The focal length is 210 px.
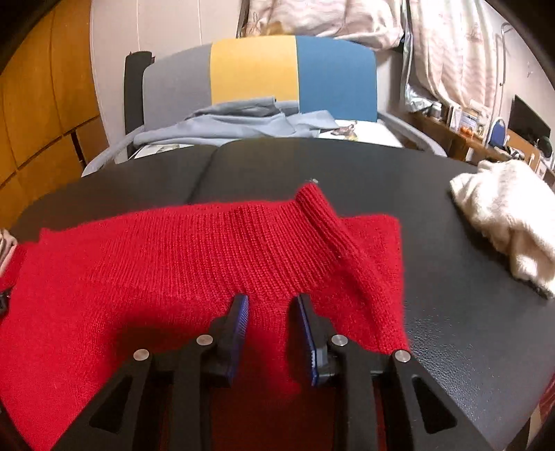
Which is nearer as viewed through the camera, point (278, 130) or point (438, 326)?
point (438, 326)

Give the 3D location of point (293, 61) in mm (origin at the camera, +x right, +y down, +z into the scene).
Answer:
(86, -779, 679)

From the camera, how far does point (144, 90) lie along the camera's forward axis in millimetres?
721

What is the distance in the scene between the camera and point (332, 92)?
2.474ft

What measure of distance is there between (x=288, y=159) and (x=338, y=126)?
49.9 centimetres

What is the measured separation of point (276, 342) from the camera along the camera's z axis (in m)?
0.106

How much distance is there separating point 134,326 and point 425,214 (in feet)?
1.199

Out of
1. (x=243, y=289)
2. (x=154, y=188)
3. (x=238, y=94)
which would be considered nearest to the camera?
(x=243, y=289)

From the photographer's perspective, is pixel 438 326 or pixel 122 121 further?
pixel 122 121

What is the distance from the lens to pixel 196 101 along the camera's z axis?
30.64 inches

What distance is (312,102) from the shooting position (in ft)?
2.573

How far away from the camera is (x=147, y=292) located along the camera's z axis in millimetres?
123

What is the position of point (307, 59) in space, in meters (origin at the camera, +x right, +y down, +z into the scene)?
(0.148, -0.798, 0.670)

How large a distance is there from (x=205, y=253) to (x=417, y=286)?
203mm

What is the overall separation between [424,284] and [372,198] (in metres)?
0.148

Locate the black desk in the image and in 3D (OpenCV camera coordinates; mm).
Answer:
(347, 162), at (136, -145, 359)

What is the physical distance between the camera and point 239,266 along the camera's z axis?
0.136 m

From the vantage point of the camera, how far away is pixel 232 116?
2.396 feet
